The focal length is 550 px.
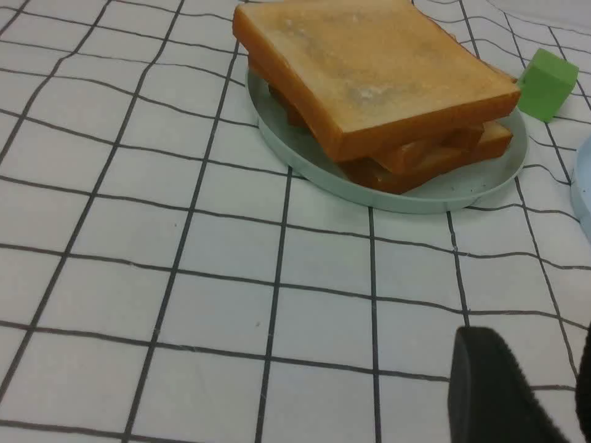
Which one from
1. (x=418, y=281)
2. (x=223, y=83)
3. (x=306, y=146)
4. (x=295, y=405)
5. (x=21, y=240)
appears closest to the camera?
(x=295, y=405)

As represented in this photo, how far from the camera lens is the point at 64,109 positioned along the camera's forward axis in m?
0.321

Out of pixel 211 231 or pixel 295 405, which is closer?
pixel 295 405

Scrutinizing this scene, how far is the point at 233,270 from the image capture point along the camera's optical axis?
0.269 m

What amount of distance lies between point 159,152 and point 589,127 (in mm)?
322

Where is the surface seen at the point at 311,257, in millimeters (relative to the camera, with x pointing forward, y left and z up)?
(283, -8, -18)

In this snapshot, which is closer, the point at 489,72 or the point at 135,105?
the point at 489,72

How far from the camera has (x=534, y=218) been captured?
1.088 ft

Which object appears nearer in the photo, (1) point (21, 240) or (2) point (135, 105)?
(1) point (21, 240)

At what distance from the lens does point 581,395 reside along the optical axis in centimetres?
10.9

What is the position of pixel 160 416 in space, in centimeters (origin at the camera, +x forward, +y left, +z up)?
(21.6, 5.2, -7.5)

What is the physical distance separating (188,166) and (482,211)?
174 mm

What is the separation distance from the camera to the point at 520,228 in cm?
32.4

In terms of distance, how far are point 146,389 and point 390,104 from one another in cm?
16.9

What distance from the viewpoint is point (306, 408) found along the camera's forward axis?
228 mm

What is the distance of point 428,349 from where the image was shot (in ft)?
0.844

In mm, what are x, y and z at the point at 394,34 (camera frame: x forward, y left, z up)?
(318, -57, 107)

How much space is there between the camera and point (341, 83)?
0.914 feet

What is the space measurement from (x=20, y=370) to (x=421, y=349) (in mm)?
168

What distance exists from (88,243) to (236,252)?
0.222 ft

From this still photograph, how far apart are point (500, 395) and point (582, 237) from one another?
27.6 cm

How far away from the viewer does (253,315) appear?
25.4 cm

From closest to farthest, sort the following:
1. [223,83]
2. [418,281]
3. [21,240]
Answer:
[21,240]
[418,281]
[223,83]
